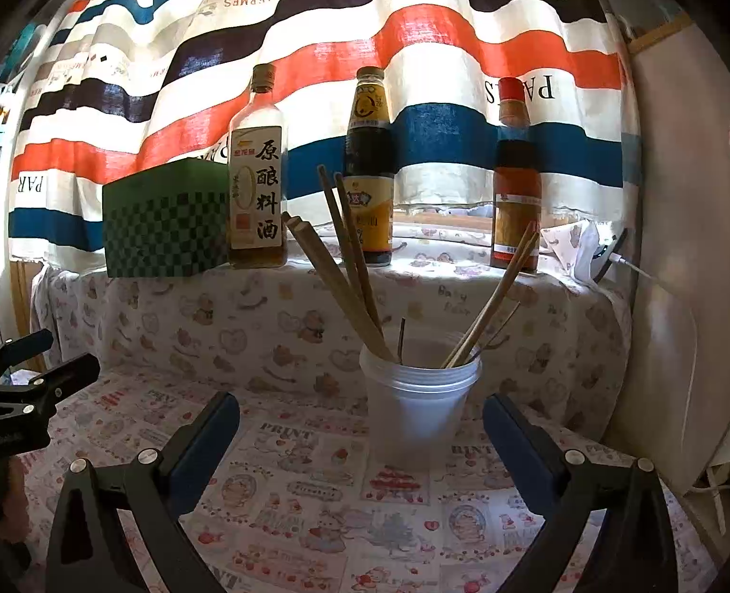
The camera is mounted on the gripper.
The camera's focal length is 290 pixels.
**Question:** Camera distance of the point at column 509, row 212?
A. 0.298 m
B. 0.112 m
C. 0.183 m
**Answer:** A. 0.298 m

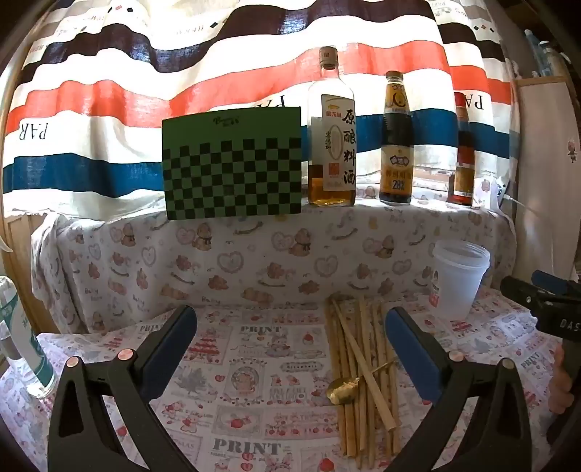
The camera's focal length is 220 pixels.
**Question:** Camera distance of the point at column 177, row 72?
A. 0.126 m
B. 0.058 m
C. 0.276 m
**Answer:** C. 0.276 m

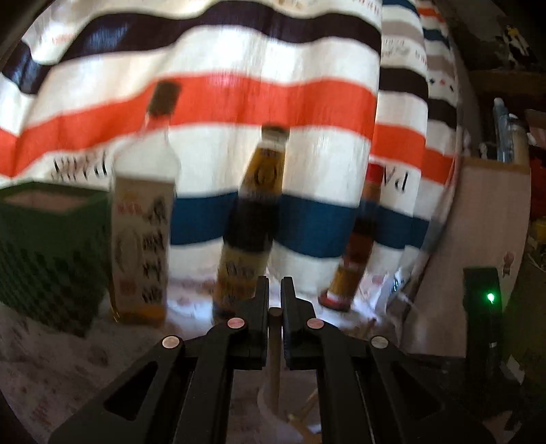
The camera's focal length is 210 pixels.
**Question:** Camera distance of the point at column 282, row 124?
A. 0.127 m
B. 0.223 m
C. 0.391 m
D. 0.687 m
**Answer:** B. 0.223 m

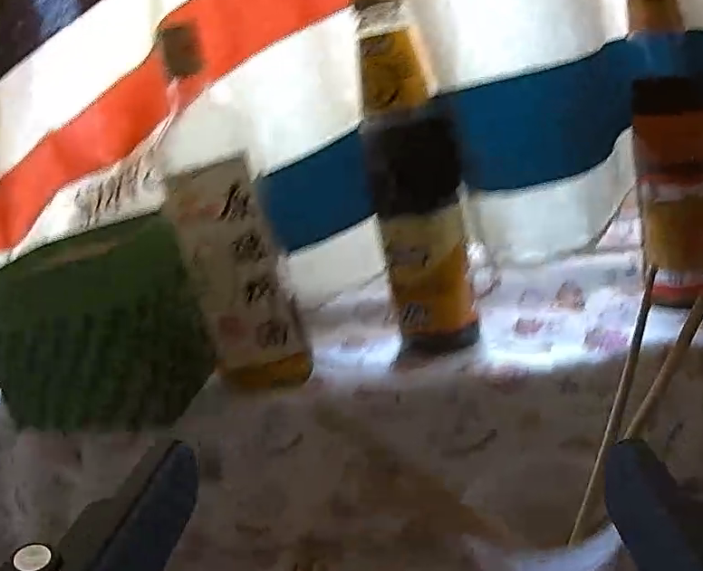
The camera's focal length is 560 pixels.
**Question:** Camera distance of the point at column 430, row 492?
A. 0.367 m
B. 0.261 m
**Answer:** A. 0.367 m

